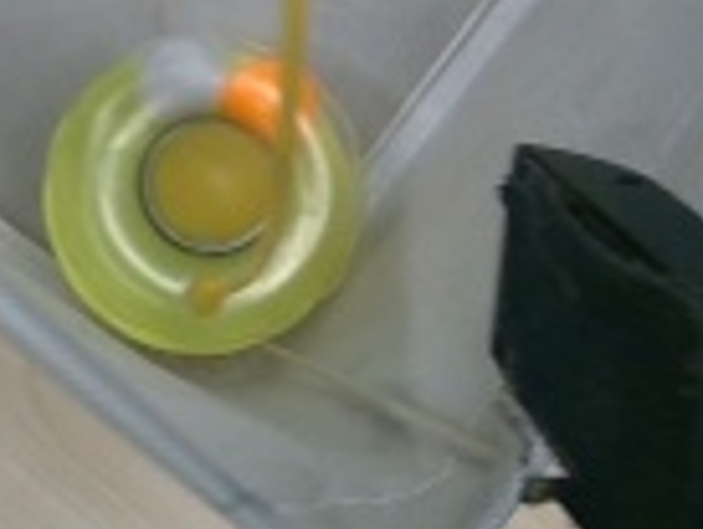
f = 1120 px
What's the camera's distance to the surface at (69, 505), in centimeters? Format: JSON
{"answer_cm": 34.6}

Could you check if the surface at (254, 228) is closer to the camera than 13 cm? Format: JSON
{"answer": false}

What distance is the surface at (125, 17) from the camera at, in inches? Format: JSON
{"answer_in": 13.4}

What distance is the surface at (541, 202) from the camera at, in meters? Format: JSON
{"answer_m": 0.101}

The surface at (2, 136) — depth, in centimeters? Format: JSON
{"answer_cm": 33.3}

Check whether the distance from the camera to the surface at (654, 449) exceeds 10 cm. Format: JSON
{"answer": false}

